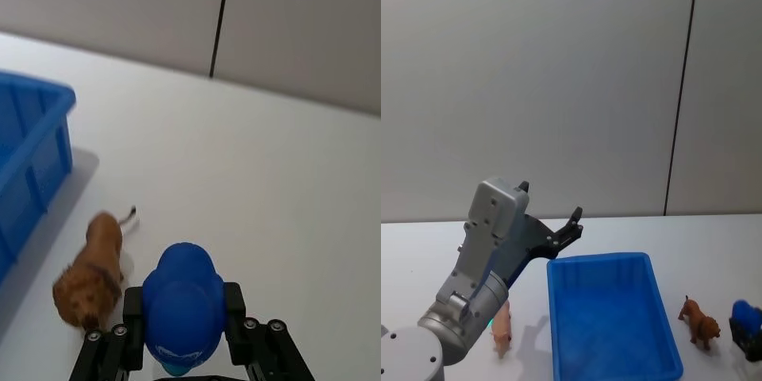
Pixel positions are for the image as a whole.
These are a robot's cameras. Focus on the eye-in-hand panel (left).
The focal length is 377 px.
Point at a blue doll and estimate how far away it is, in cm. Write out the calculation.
Location: (183, 291)
Edges: (144, 311), (225, 306)
Size in pixels = √((225 - 144)² + (311 - 306)²) = 81 px
Physical size ≈ 3.4 cm
Distance from the camera = focal length × physical size / size in pixels = 377 × 3.4 / 81 = 15.8 cm
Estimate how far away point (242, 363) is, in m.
0.15
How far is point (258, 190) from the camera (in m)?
0.33
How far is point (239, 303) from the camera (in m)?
0.16
